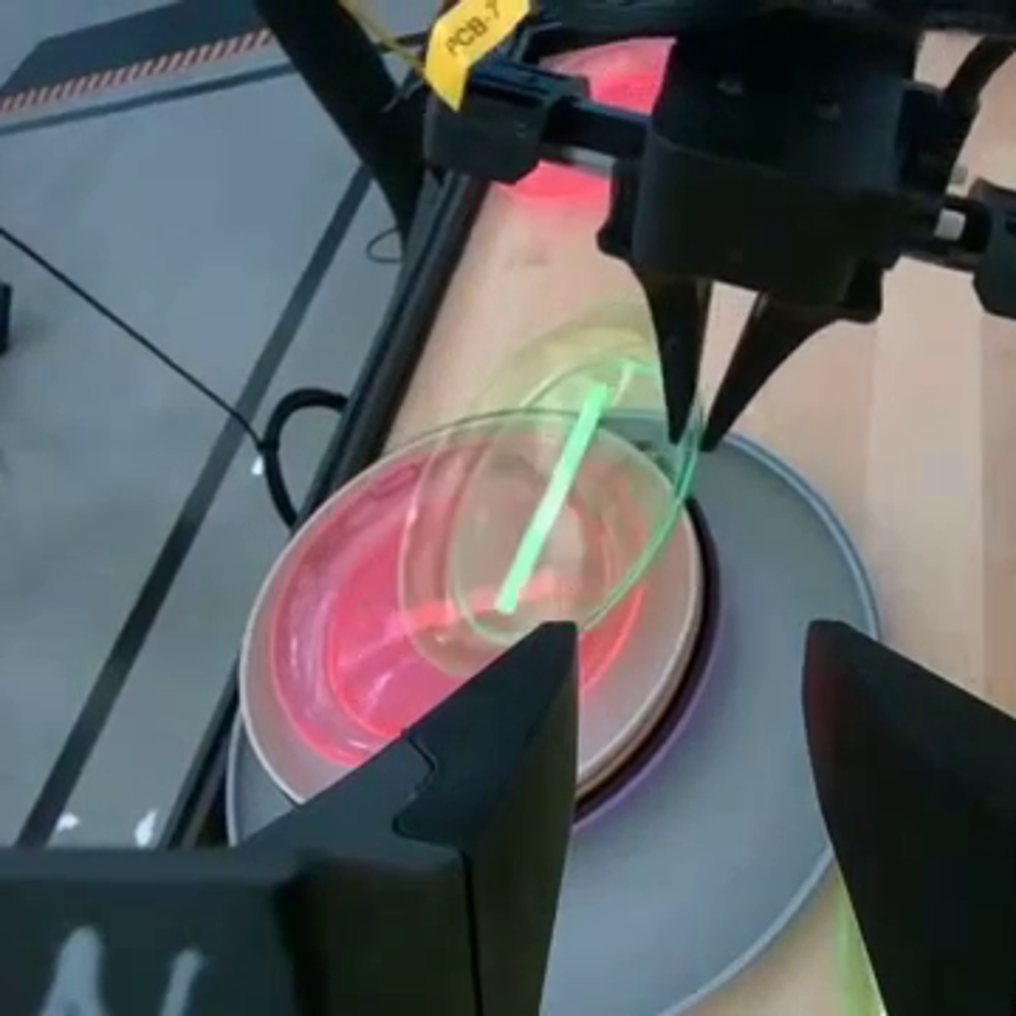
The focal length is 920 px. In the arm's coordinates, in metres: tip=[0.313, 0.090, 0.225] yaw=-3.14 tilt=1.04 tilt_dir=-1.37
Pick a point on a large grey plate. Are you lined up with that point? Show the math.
Large grey plate: pixel (698, 850)
Where the gripper would land if lowered straight down: (879, 1007)
Error right in the image ≈ -0.052 m
Error up in the image ≈ 0.049 m
Image right, in the arm's axes = (cos(yaw), sin(yaw)) = (cos(-3.14), sin(-3.14)) = (-1.000, -0.002)
Image up, in the arm's axes = (-sin(yaw), cos(yaw)) = (0.002, -1.000)
Move = error right × image right + error up × image up = -0.052 × (-1.000, -0.002) + 0.049 × (0.002, -1.000) = (0.052, -0.049) m
Goal = tip + move = (0.313, 0.090) + (0.052, -0.049) = (0.365, 0.041) m
Length of the move = √(0.052² + (-0.049)²) = 0.071 m
Lined up (within 0.02 m)? 0.071 ≥ 0.02, so no
